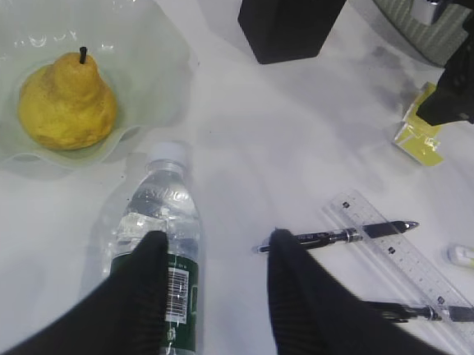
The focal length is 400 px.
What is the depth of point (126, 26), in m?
0.389
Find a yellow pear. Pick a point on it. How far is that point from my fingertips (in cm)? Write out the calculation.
Where the fingertips would meet: pixel (219, 258), depth ≈ 12.0 cm
Yellow pear: pixel (67, 108), depth ≈ 29.7 cm
Ahead = object depth − fingertip depth = 29.7 − 12.0 = 17.7 cm
Right of the fingertips ≈ -10.8 cm
Down from the fingertips ≈ -6.4 cm
Distance = √(ahead² + right² + down²) = √(17.7² + (-10.8)² + (-6.4)²) = 21.7 cm
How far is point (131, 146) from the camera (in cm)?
35.6
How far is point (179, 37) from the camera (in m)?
0.365
